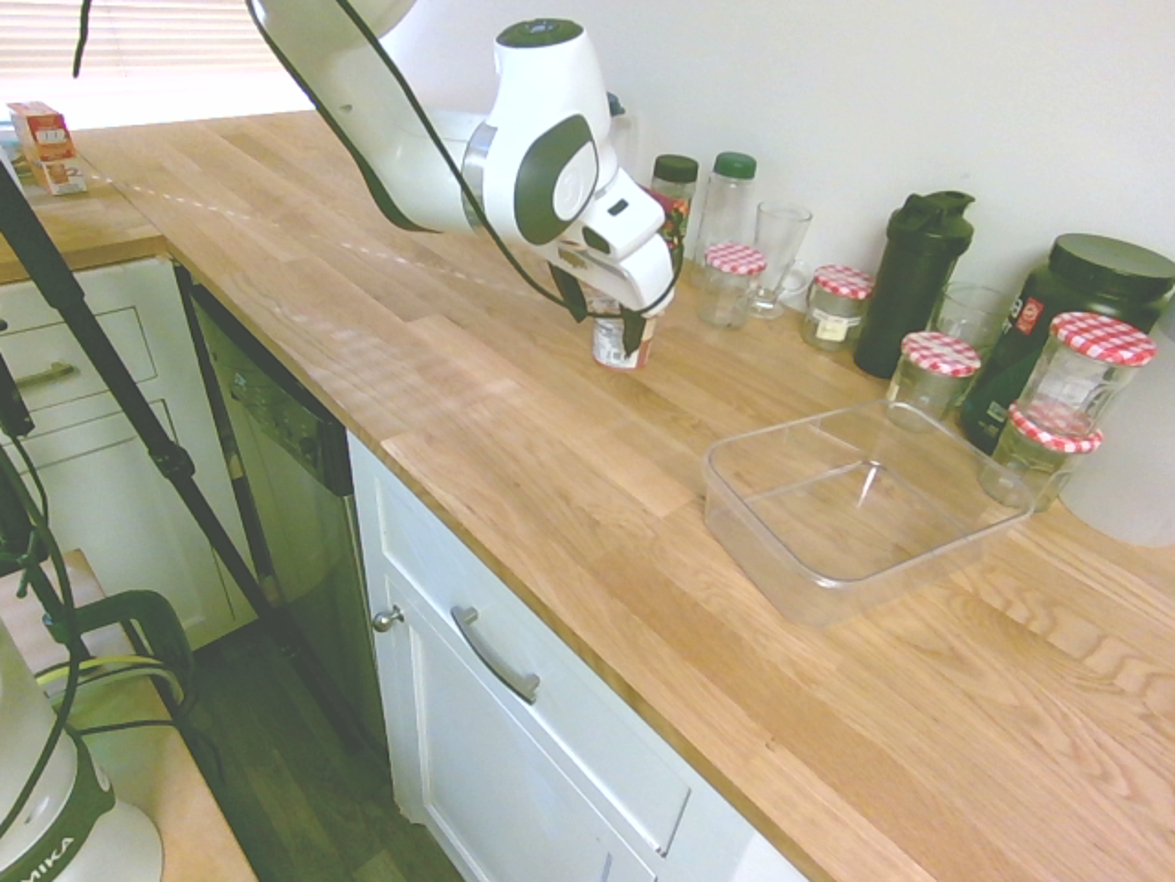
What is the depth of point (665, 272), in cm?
67.1
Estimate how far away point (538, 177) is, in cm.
52.4
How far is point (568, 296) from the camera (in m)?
0.815
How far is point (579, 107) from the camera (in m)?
0.560
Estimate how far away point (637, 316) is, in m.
0.748
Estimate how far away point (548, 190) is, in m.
0.531
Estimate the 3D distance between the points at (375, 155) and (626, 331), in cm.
31.5
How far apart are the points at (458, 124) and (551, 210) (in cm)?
9.8
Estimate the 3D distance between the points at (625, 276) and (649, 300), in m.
0.033
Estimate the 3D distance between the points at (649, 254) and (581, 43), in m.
0.180
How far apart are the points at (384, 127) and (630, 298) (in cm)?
26.8
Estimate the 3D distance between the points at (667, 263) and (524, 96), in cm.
20.3
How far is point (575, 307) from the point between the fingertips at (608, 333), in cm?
4.8
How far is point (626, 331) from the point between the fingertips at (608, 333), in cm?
6.6
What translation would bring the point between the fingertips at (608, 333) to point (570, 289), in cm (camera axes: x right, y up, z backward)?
-4.4, 4.5, 2.5
